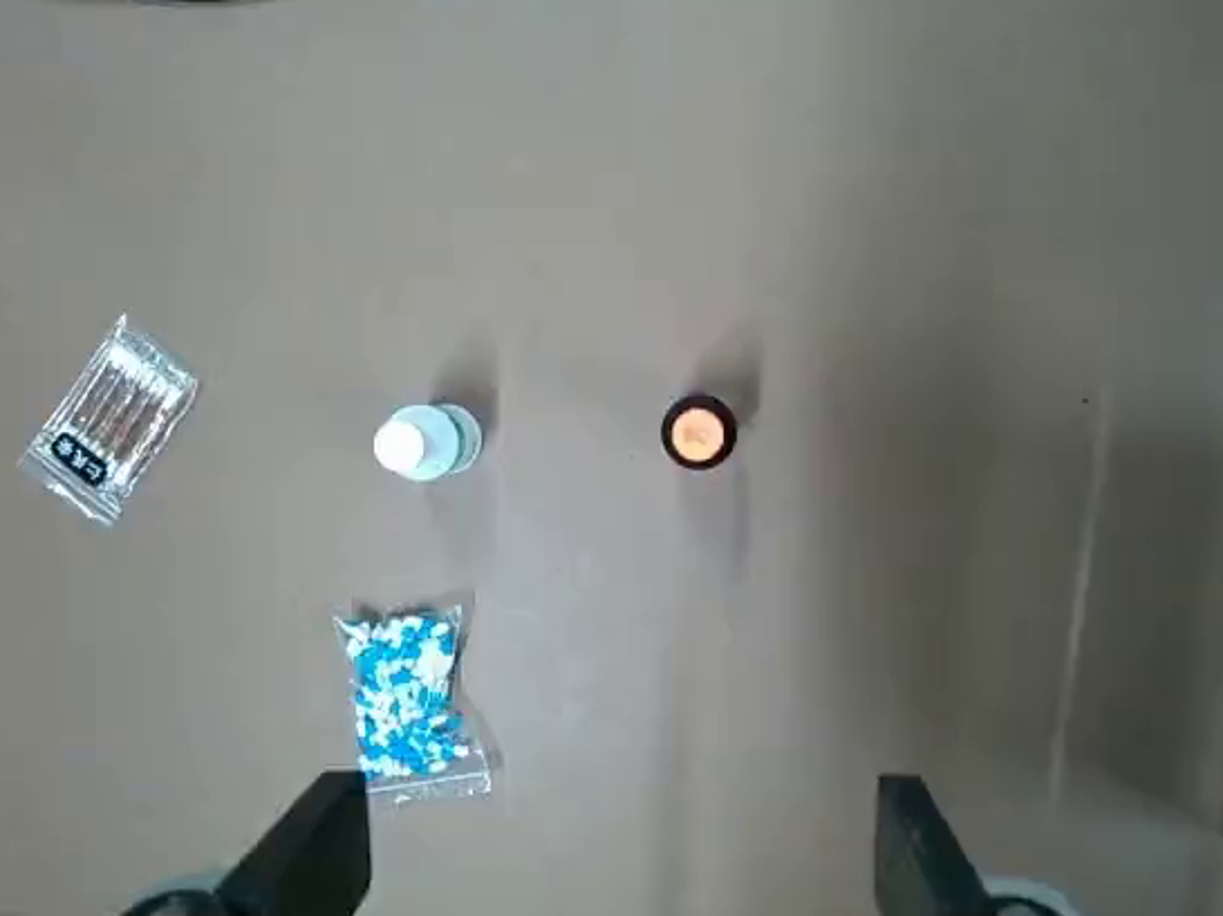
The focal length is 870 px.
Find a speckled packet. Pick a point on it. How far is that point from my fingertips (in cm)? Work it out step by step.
Where the fingertips would meet: at (627, 789), depth ≈ 15.6 cm
Speckled packet: at (99, 440), depth ≈ 60.1 cm
Ahead = object depth - fingertip depth = 60.1 - 15.6 = 44.5 cm
Right of the fingertips ≈ -39.2 cm
Down from the fingertips ≈ -9.8 cm
Straight-line distance = sqrt(ahead^2 + right^2 + down^2) = sqrt(44.5^2 + (-39.2)^2 + (-9.8)^2) = 60.1 cm
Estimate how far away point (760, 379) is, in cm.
57.4
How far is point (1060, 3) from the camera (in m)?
0.54
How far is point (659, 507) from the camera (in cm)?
58.7
